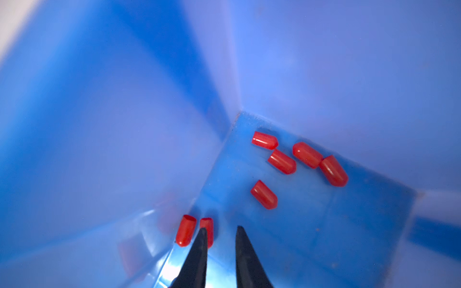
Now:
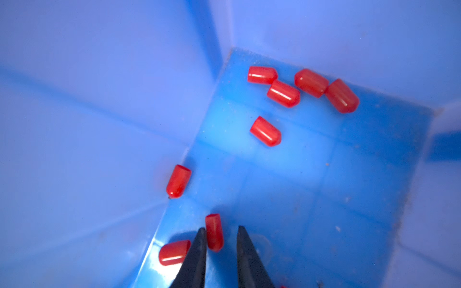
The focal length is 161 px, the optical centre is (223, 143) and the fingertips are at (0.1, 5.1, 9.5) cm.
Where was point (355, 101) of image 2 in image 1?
[345, 178]
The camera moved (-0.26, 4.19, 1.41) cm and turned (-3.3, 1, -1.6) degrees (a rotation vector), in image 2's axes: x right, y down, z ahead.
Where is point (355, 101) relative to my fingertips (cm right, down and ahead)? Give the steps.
Same point in image 1: (345, 178)
Lens distortion: small, but non-square pixels can throw off triangulation
Estimated depth ≈ 9.6 cm
Right of the camera ≈ 7.9 cm
Down from the camera ≈ -2.3 cm
Offset = (right, down, depth) − fingertips = (7.9, -2.3, 9.6) − (0.1, 5.1, 9.5) = (7.8, -7.4, 0.1) cm
Would closing now pinch that exact spot? no
